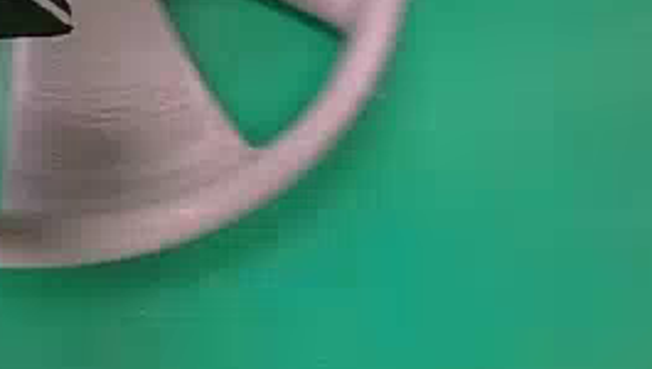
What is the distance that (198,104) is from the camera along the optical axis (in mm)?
332

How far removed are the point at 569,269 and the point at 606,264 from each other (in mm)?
31

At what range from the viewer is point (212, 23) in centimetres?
35.1

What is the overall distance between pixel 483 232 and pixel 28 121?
28.8 cm

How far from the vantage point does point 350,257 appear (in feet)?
1.080

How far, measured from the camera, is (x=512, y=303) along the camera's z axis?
34.3 centimetres

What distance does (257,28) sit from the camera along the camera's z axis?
14.00 inches

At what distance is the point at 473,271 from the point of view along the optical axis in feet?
1.122

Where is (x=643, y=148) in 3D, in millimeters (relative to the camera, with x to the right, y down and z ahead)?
(233, -26, 389)

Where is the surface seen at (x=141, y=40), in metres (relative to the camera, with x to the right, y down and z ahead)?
(-0.110, -0.085, 0.327)

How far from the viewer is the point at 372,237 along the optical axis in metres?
0.334

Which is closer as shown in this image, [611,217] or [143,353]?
[143,353]

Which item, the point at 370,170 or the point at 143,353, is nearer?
the point at 143,353

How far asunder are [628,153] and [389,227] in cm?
19.1

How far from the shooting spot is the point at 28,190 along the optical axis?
310 mm

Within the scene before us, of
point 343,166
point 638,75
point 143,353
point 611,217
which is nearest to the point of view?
point 143,353

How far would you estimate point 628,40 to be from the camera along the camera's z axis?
0.397 meters

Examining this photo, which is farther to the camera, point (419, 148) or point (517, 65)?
point (517, 65)

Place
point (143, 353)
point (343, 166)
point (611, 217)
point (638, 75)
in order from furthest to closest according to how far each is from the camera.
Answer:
point (638, 75), point (611, 217), point (343, 166), point (143, 353)

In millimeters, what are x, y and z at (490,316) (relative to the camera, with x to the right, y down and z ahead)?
(107, 86, 338)

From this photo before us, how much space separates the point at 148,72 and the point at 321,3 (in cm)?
11.5

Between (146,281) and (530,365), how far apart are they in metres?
0.248

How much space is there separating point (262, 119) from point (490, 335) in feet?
0.668
